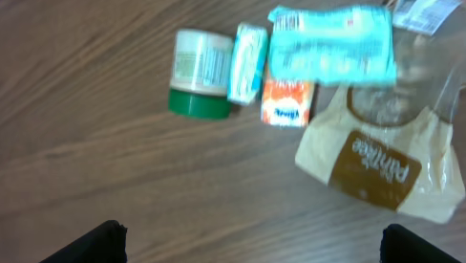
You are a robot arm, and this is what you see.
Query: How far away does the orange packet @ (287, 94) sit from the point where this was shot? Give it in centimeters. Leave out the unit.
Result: 31.5
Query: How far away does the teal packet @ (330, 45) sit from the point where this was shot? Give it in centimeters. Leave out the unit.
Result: 28.3
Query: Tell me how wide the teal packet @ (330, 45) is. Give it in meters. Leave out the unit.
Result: 0.068
